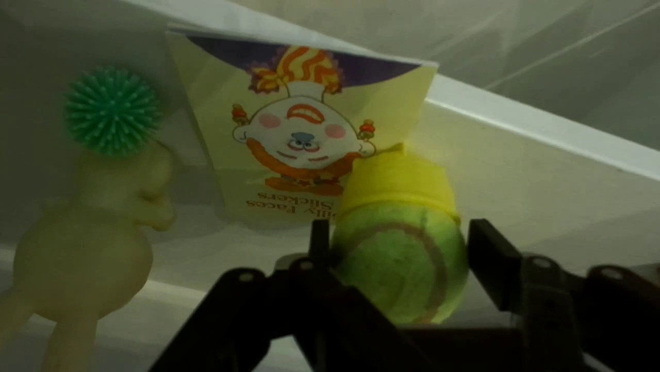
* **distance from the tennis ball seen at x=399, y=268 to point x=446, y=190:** 4.9 centimeters
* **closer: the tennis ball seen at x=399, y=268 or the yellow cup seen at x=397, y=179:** the tennis ball
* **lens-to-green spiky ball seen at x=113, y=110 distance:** 15.7 centimeters
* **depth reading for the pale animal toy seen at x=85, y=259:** 16.9 centimeters
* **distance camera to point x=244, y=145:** 19.5 centimeters
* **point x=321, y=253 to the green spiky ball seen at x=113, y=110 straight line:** 10.6 centimeters
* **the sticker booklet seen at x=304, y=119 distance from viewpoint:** 17.3 centimeters
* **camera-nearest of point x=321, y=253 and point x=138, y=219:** point x=321, y=253
